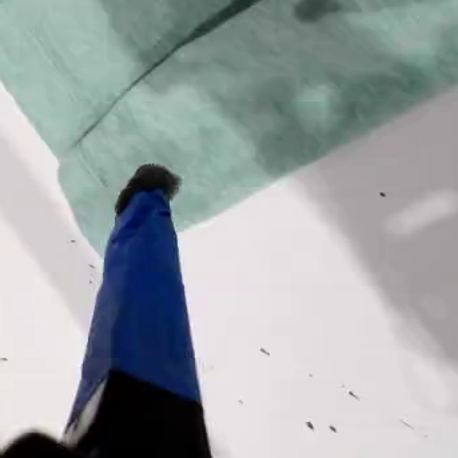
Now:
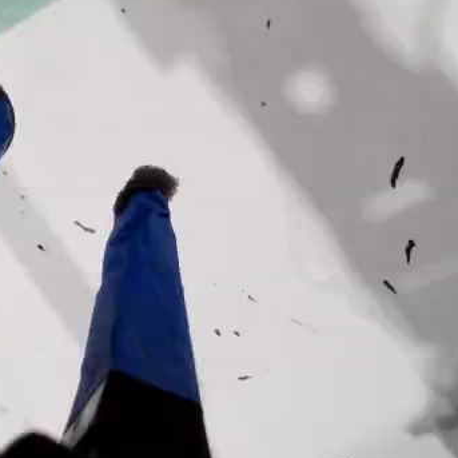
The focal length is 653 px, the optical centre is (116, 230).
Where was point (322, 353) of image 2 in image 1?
[427, 456]
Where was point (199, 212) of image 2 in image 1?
[297, 305]
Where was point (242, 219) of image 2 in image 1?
[347, 316]
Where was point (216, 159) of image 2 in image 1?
[323, 254]
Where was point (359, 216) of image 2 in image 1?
out of view
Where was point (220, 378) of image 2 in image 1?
out of view
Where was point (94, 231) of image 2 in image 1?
hidden
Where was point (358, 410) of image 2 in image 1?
out of view
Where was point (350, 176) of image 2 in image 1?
out of view
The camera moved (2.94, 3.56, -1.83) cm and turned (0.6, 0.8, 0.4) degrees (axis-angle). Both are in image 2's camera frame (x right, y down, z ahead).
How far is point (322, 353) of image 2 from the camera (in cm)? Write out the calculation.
Match in image 1: (427, 456)
Lens distortion: small
With the camera's turn undone = (427, 456) rotated by (-0.6, -0.8, -0.4) degrees = (419, 460)
Shift in y = 460 − 353 = 107 px
Pixels from centre = 460 − 230 = 230 px
Depth = (focal length × move down − pixels from centre × move ahead) / shift = (653 × 3.56 − 230 × (-1.83)) / 107 = (2324.68 − (-420.9)) / 107 = 2745.58 / 107 = 25.7 cm
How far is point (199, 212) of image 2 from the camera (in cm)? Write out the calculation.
Match in image 1: (297, 305)
Lens distortion: small
With the camera's turn undone = (297, 305) rotated by (-0.6, -0.8, -0.4) degrees = (288, 310)
Shift in y = 310 − 212 = 98 px
Pixels from centre = 310 − 230 = 80 px
Depth = (focal length × move down − pixels from centre × move ahead) / shift = (653 × 3.56 − 80 × (-1.83)) / 98 = (2324.68 − (-146.4)) / 98 = 2471.08 / 98 = 25.2 cm
